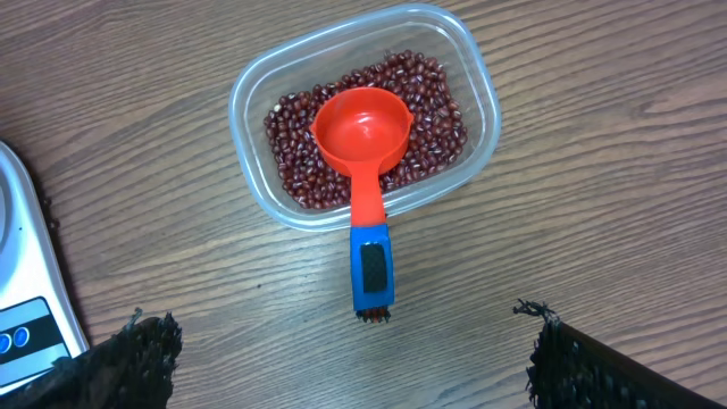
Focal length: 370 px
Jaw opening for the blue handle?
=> 0.022 m
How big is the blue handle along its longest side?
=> 0.043 m
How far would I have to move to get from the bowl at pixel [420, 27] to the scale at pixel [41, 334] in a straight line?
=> 0.352 m
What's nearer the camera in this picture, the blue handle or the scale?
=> the blue handle
